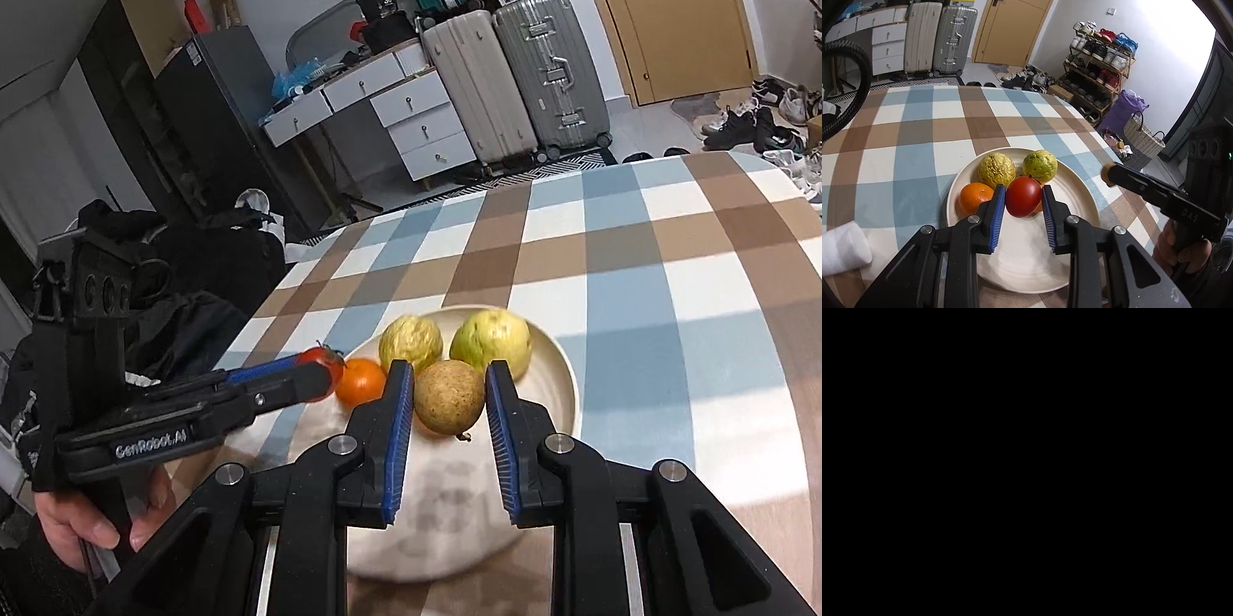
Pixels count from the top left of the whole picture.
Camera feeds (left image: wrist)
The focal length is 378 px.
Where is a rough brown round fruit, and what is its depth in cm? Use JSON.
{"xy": [450, 396], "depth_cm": 11.6}
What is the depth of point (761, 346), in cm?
17.1
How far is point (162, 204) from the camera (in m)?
2.234
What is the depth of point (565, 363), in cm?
20.5
